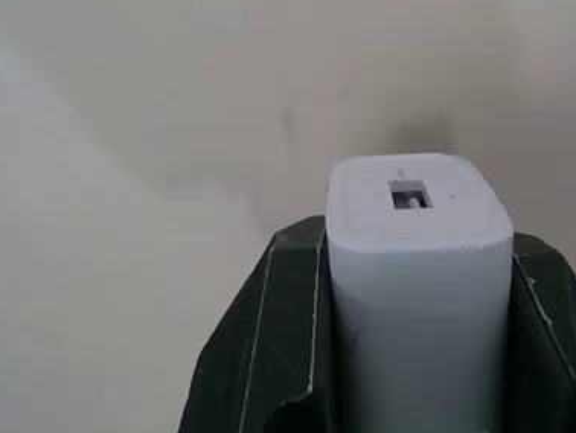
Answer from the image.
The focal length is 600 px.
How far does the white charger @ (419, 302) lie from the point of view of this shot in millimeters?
68 millimeters
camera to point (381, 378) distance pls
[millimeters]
71 millimeters
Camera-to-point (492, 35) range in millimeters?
104 millimeters
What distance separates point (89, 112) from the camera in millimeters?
121 millimeters
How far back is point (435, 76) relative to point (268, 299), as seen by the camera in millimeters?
37 millimeters
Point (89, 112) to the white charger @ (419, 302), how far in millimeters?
82 millimeters
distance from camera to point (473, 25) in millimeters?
104 millimeters
